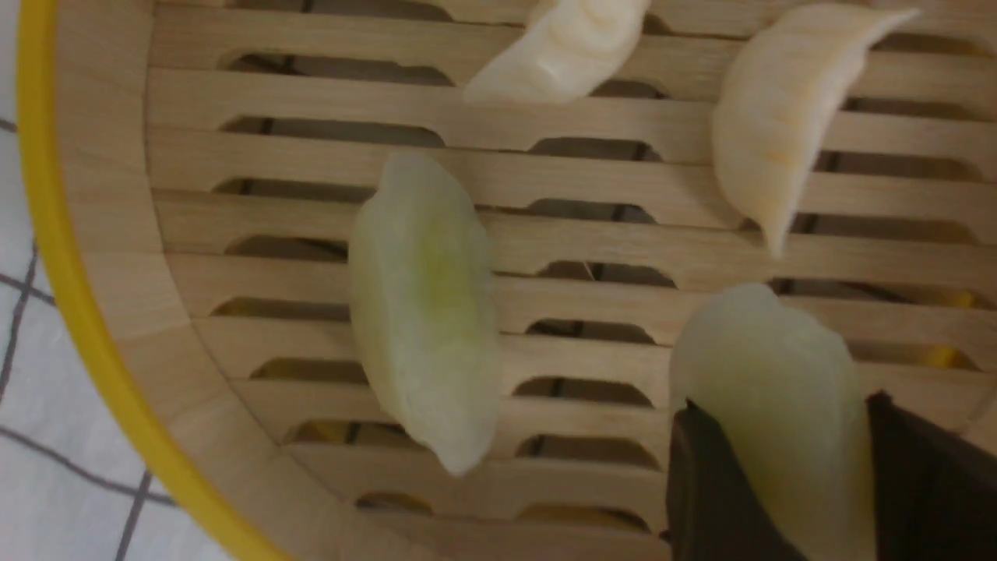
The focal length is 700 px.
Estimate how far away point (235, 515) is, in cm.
14.0
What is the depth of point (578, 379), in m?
0.167
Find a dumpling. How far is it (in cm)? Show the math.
Pixel: (794, 71)
Opposite edges: (731, 68), (829, 123)
Apparent size = √((829 − 731)² + (123 − 68)²) = 112 px
Physical size ≈ 2.4 cm
Distance = focal length × physical size ÷ apparent size = 700 × 2.4 ÷ 112 = 15.0 cm
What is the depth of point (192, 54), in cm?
16.4
